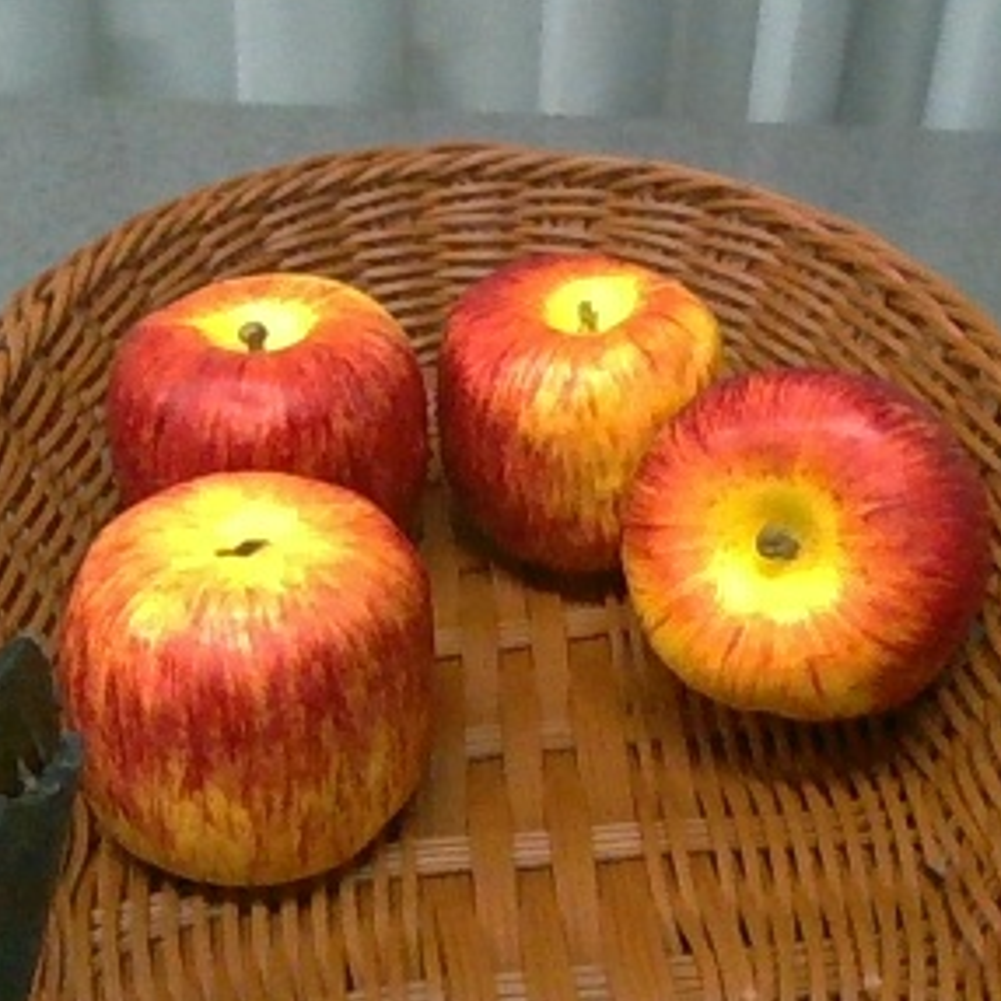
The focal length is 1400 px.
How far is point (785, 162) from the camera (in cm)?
61.5
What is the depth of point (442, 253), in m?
0.423
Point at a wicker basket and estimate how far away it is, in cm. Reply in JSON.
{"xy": [677, 939], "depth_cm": 25.1}
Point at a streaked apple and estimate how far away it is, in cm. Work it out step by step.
Position in the image: (810, 519)
Endpoints: (624, 544), (988, 544)
Span in pixels = 988 - 624 = 364 px
Physical span ~ 6.8 cm
Distance = focal length * physical span / span in pixels = 1400 * 6.8 / 364 = 26.2 cm
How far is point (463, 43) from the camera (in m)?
0.685
